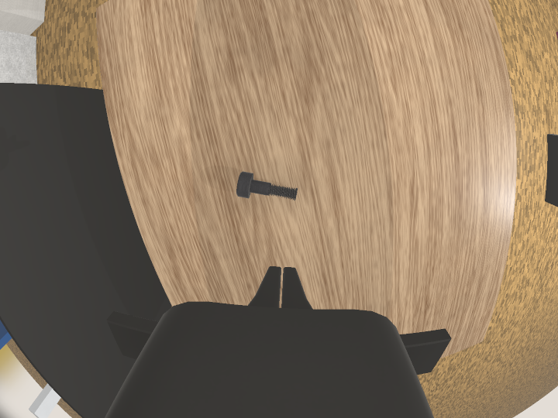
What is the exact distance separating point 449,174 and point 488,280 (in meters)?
0.237

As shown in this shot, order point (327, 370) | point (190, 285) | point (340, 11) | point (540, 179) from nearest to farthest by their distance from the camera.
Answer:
1. point (327, 370)
2. point (340, 11)
3. point (190, 285)
4. point (540, 179)

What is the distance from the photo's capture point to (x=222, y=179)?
0.314 m

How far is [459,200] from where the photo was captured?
0.304m

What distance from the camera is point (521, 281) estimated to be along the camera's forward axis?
1.018 meters

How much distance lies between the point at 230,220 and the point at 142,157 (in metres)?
0.150

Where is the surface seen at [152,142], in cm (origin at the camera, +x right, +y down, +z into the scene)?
(-16.8, -8.9, 30.3)

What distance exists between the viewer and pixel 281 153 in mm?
301

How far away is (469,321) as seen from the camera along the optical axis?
37.4 centimetres

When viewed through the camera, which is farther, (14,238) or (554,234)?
(554,234)

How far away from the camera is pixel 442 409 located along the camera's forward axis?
4.766 ft

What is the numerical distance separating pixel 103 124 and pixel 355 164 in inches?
29.39

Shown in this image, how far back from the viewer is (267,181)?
12.29 inches

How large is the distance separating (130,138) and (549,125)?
1715 millimetres

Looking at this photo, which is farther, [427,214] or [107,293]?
[107,293]

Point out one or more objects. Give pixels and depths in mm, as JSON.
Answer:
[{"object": "bolt", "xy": [261, 187], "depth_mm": 292}]

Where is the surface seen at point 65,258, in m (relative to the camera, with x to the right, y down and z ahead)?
(-0.494, 0.114, 0.439)

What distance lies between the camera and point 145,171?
316 mm
